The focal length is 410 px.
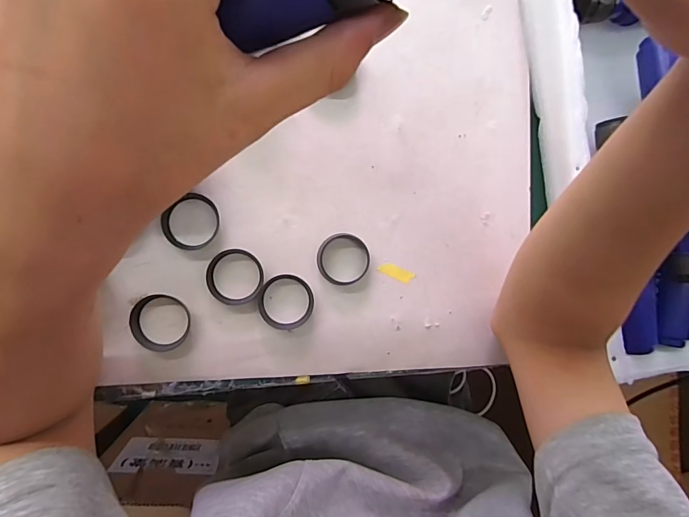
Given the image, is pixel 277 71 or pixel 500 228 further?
pixel 500 228

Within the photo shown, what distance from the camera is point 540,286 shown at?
26.8cm

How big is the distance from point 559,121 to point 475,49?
0.314ft

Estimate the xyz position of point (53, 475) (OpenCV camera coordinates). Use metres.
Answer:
(-0.159, 0.119, 0.222)

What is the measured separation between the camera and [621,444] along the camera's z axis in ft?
0.816

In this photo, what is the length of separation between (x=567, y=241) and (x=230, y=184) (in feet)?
0.805

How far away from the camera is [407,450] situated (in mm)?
420

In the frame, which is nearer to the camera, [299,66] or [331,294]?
[299,66]

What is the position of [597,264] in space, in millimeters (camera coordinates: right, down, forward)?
(144, 4, 231)

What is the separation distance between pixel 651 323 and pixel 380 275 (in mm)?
225

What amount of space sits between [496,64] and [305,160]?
0.189m

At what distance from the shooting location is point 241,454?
432mm

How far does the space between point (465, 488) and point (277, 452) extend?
215 mm

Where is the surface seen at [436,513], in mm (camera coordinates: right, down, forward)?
(96, 267, 425)

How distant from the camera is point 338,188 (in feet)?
1.124

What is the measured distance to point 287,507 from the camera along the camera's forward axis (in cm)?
30.9

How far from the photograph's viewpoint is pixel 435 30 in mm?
349

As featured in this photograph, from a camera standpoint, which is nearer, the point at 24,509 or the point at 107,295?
the point at 24,509

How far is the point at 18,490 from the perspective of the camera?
8.42 inches

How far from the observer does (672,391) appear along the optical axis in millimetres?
589

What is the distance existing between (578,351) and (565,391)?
1.11 inches

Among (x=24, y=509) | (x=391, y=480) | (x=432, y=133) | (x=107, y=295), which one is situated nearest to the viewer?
(x=24, y=509)

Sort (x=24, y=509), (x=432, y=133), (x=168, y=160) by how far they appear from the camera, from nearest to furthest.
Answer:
(x=168, y=160)
(x=24, y=509)
(x=432, y=133)
